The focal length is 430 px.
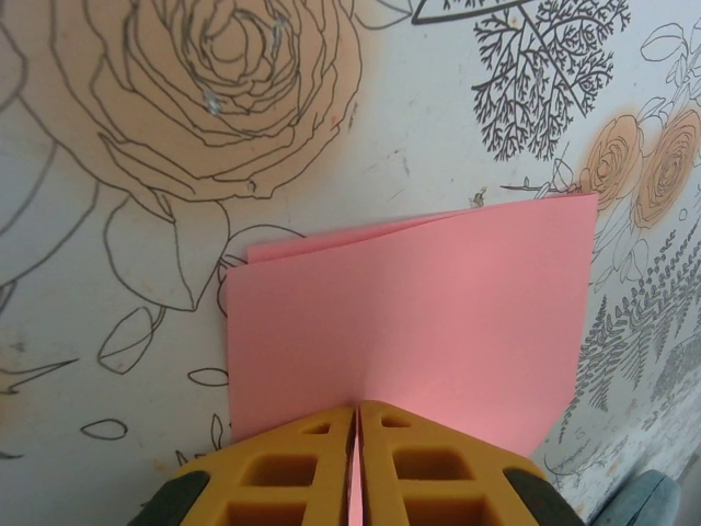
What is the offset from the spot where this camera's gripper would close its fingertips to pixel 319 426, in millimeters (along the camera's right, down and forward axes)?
(-7, -4, -13)

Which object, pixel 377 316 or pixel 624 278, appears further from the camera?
pixel 624 278

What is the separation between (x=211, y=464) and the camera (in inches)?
2.61

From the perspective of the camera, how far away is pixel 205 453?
2.90 inches

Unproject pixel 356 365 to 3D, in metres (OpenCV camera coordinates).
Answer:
(0.002, 0.020, 0.085)

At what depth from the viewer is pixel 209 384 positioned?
6.8 centimetres

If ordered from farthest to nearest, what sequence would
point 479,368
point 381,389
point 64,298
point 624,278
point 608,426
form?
point 608,426 > point 624,278 > point 479,368 > point 381,389 > point 64,298

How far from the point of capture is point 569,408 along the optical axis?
177mm

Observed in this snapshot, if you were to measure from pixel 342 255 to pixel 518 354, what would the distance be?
79 millimetres

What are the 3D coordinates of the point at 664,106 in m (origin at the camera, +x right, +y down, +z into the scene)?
(0.089, -0.044, 0.119)

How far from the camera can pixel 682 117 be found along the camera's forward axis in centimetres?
12.9

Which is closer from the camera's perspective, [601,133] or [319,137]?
[319,137]

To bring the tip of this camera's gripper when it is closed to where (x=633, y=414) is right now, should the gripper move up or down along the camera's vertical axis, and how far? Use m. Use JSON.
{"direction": "down", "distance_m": 0.054}

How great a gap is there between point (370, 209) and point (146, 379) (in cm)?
4.3

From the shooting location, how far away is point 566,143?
3.88 inches

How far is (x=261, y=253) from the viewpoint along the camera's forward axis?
64 mm

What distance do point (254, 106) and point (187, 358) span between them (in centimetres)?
3.7

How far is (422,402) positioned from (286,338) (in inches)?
1.87

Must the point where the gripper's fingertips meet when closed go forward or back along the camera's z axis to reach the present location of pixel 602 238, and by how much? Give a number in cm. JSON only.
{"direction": "forward", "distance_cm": 3.7}

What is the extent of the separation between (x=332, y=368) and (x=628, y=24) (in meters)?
0.098

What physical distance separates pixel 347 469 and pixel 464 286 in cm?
4.7

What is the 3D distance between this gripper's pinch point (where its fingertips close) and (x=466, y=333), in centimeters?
3.4

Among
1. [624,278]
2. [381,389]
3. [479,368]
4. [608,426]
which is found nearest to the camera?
[381,389]

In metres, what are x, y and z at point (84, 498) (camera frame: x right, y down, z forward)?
(-0.039, 0.035, 0.064)

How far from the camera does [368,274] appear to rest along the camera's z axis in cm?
7.8

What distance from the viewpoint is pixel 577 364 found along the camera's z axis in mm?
161

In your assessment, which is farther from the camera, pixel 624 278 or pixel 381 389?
pixel 624 278
